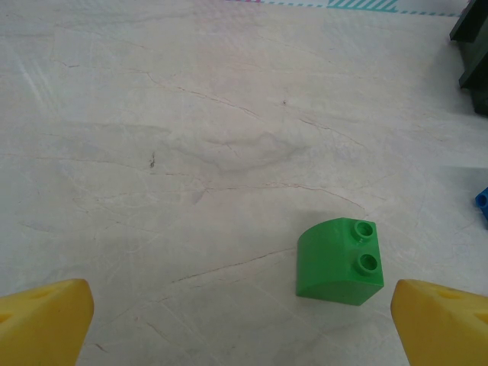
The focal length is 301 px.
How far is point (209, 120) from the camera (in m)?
0.223
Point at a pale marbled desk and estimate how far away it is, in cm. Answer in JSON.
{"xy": [191, 152], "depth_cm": 20.2}
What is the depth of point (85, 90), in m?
0.237
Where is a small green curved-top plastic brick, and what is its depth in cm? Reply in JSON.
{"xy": [339, 261], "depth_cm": 13.1}
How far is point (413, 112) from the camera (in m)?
0.241
